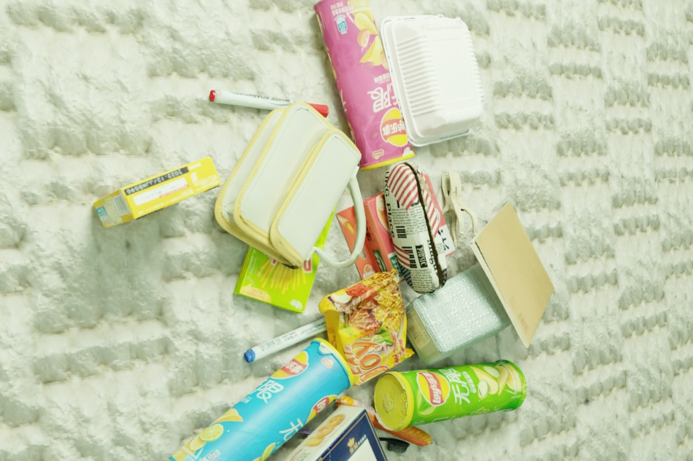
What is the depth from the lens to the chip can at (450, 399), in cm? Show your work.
Edges: (373, 403), (526, 386)
True size across the view ≈ 20.2 cm
Size in pixels = √((526 − 373)² + (403 − 386)²) = 154 px
Focal length ≈ 670 px
Distance = focal length × true size / size in pixels = 670 × 20.2 / 154 = 87.9 cm
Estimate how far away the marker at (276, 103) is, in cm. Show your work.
Edges: (208, 95), (328, 111)
True size across the view ≈ 14.2 cm
Size in pixels = √((328 − 208)² + (111 − 95)²) = 121 px
Distance = focal length × true size / size in pixels = 670 × 14.2 / 121 = 78.6 cm
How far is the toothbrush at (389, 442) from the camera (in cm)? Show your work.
Edges: (300, 429), (408, 447)
True size across the view ≈ 13.5 cm
Size in pixels = √((408 − 300)² + (447 − 429)²) = 109 px
Distance = focal length × true size / size in pixels = 670 × 13.5 / 109 = 83.0 cm
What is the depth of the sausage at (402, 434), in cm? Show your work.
Edges: (335, 401), (429, 444)
True size across the view ≈ 13.2 cm
Size in pixels = √((429 − 335)² + (444 − 401)²) = 103 px
Distance = focal length × true size / size in pixels = 670 × 13.2 / 103 = 85.9 cm
